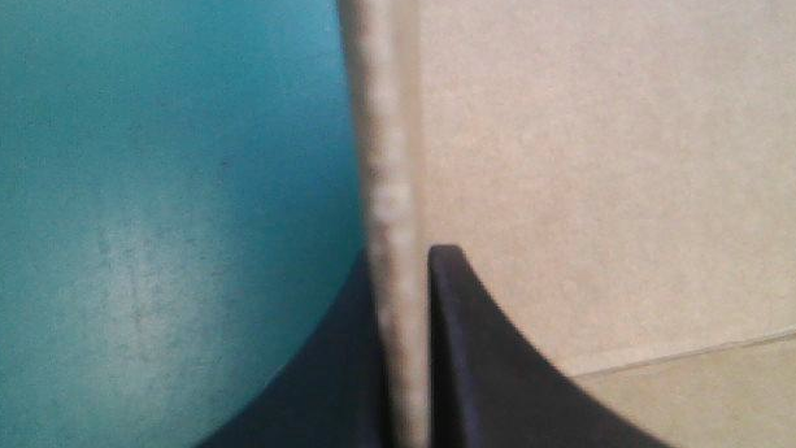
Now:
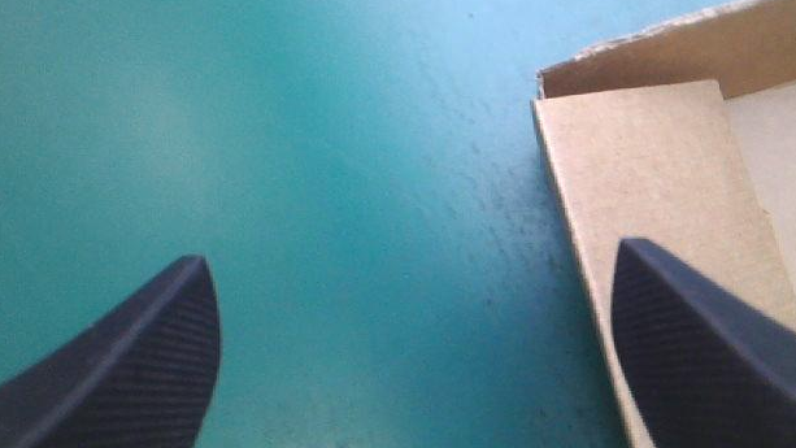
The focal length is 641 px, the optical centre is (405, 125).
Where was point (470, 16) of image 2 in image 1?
out of view
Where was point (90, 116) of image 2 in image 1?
out of view
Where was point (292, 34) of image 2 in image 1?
out of view
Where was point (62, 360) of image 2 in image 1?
on the gripper
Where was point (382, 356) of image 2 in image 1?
[311, 71]
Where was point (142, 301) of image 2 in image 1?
on the gripper
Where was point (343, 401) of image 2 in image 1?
[252, 110]
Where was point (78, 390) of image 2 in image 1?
on the gripper
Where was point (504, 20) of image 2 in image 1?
out of view
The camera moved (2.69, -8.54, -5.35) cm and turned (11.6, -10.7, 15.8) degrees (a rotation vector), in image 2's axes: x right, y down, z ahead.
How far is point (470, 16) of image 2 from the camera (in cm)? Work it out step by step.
In image 1: out of view, so can't triangulate
Depth by eye ≈ 37.2 cm
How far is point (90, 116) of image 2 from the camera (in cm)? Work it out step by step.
In image 1: out of view, so can't triangulate
Depth by eye ≈ 40.9 cm
